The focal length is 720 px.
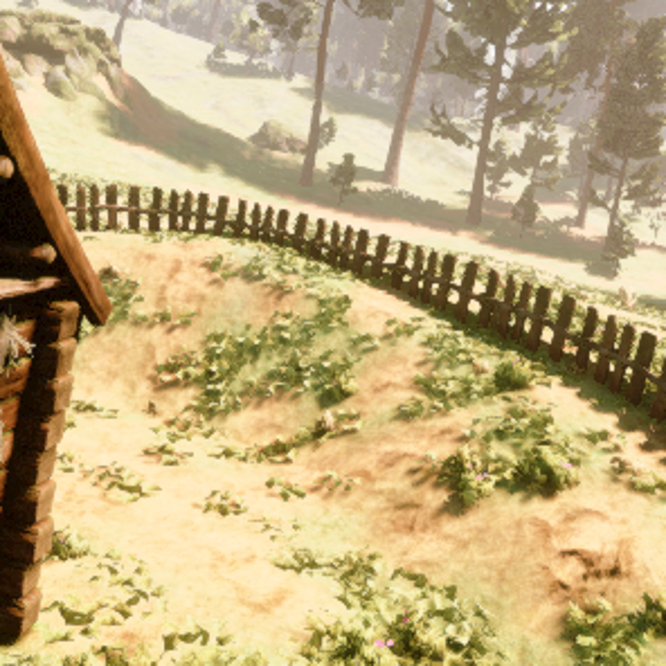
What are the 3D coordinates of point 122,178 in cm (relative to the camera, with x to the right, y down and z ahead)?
(-1144, -852, 3837)

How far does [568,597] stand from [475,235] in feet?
137

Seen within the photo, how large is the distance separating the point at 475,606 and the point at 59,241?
266 inches

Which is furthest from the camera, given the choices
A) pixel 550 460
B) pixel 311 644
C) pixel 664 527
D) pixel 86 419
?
pixel 86 419

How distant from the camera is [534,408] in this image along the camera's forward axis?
12932 millimetres

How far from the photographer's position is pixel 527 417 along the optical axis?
41.7ft

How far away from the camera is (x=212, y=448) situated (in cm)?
1366

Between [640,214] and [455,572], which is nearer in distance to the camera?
[455,572]

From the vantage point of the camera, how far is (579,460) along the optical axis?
11.4 meters

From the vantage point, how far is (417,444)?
1266 centimetres

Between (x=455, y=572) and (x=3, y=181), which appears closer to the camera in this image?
(x=3, y=181)

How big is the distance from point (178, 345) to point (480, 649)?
9217 millimetres

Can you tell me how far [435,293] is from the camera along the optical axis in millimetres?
18112

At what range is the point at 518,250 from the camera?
1830 inches

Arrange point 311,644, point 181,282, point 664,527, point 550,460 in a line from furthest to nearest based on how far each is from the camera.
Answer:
point 181,282 > point 550,460 > point 664,527 > point 311,644

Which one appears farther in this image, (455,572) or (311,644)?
(455,572)

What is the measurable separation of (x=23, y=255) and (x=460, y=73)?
47.9 m

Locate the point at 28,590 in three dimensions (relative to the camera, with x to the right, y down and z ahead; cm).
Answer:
(-306, 247, 800)

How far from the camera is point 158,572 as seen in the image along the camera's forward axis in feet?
31.6

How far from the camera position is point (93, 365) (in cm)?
1586

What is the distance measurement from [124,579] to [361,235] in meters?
10.6

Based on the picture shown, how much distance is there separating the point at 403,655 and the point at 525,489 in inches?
125

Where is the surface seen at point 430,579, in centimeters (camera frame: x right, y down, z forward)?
(129, 309, 1034)
